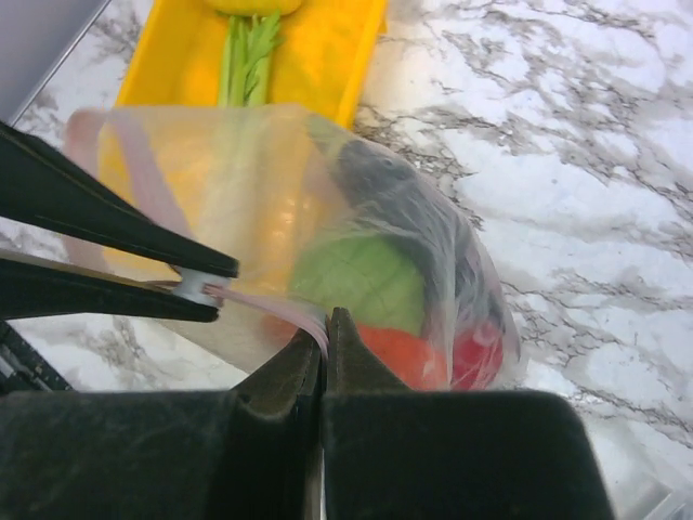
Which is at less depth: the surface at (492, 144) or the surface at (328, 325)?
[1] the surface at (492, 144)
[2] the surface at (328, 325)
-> 2
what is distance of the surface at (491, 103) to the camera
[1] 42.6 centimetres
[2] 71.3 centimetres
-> 1
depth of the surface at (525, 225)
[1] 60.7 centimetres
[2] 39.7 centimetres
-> 2
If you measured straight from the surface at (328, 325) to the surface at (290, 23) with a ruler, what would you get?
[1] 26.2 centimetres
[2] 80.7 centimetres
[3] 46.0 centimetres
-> 3
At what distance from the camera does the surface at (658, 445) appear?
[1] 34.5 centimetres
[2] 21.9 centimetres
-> 1
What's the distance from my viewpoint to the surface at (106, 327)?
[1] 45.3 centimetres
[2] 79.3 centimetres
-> 1
